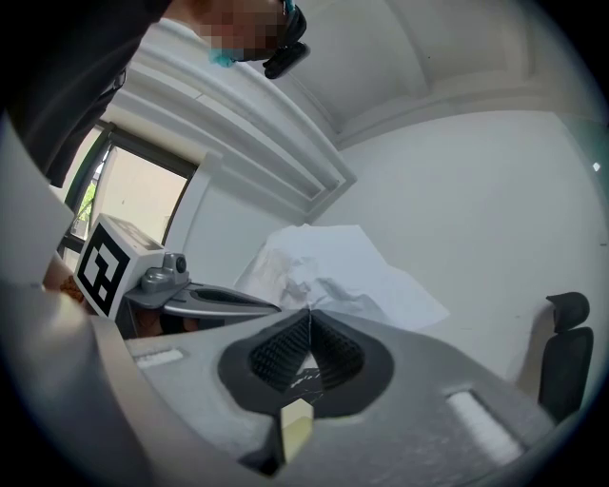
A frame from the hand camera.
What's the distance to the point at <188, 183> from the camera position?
94.2 cm
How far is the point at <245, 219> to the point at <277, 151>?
61.2 cm
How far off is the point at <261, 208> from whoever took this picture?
112.9 cm
